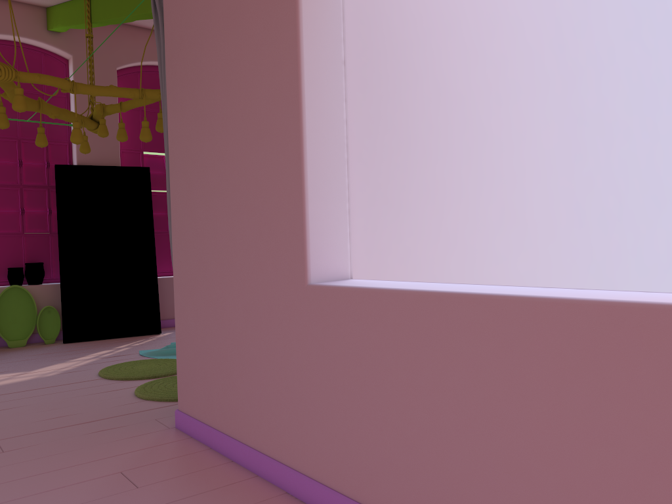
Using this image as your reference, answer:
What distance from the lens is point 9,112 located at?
715 centimetres

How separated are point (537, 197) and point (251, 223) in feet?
5.99

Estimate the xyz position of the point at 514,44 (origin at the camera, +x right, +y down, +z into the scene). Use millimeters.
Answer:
(1049, -1258, 3414)

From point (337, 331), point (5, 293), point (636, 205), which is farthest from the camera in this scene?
point (5, 293)

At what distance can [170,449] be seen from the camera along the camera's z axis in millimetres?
3168

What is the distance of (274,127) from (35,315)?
5.63m

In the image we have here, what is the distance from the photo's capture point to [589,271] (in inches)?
155

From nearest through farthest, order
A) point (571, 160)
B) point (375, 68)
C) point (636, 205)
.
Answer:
point (375, 68) < point (571, 160) < point (636, 205)

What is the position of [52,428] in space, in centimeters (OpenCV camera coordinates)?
(-176, 105, 360)

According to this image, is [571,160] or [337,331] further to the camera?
[571,160]

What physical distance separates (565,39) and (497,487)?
3095 millimetres

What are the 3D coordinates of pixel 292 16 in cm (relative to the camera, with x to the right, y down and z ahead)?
(-18, -101, 242)

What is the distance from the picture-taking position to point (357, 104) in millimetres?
2677

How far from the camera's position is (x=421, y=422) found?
75.6 inches

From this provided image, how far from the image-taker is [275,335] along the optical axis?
8.59 feet

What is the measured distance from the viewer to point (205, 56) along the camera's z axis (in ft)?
10.1

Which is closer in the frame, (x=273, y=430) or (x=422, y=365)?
(x=422, y=365)

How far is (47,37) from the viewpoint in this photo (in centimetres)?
721

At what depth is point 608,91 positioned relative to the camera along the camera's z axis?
408cm

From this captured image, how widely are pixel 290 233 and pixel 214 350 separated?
97cm

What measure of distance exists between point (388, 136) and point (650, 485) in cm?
189

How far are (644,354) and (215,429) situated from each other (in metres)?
2.36

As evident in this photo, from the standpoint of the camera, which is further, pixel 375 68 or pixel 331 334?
pixel 375 68
